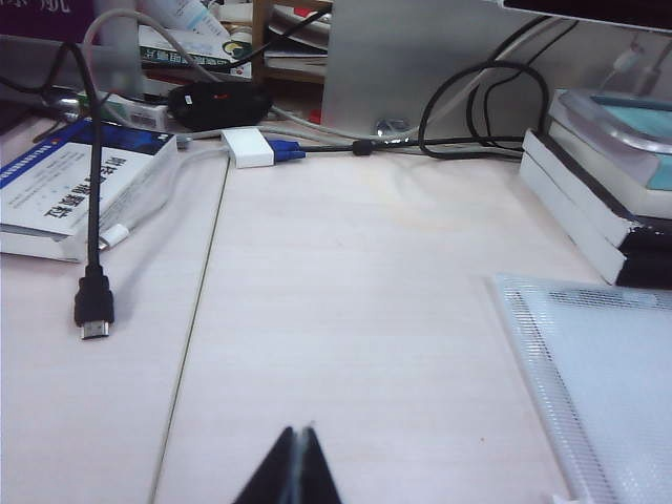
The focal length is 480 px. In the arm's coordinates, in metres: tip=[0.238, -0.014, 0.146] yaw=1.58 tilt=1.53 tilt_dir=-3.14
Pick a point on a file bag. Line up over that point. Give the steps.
File bag: pixel (609, 389)
Going straight down, the gripper lands: below the image
Error right in the image: about 0.182 m
Error up in the image: about 0.146 m
Image right, in the arm's axes = (cos(yaw), sin(yaw)) = (cos(1.58), sin(1.58)) = (-0.009, 1.000)
Image up, in the arm's axes = (-sin(yaw), cos(yaw)) = (-1.000, -0.009)
Move = error right * image right + error up * image up = 0.182 * (-0.009, 1.000) + 0.146 * (-1.000, -0.009) = (-0.148, 0.181) m
Goal = tip + move = (0.238, -0.014) + (-0.148, 0.181) = (0.090, 0.167) m
Length of the move = sqrt((-0.148)^2 + 0.181^2) = 0.234 m
Lined up before moving (within 0.02 m)? 0.234 >= 0.02, so no
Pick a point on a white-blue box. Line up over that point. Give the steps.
White-blue box: pixel (63, 200)
Going straight down, the gripper lands: below the image
Error right in the image: about -0.184 m
Error up in the image: about 0.244 m
Image right, in the arm's axes = (cos(yaw), sin(yaw)) = (cos(1.58), sin(1.58)) = (-0.009, 1.000)
Image up, in the arm's axes = (-sin(yaw), cos(yaw)) = (-1.000, -0.009)
Move = error right * image right + error up * image up = -0.184 * (-0.009, 1.000) + 0.244 * (-1.000, -0.009) = (-0.242, -0.186) m
Goal = tip + move = (0.238, -0.014) + (-0.242, -0.186) = (-0.004, -0.200) m
Length of the move = sqrt((-0.242)^2 + (-0.186)^2) = 0.305 m
Lined up before moving (within 0.02 m)? 0.305 >= 0.02, so no
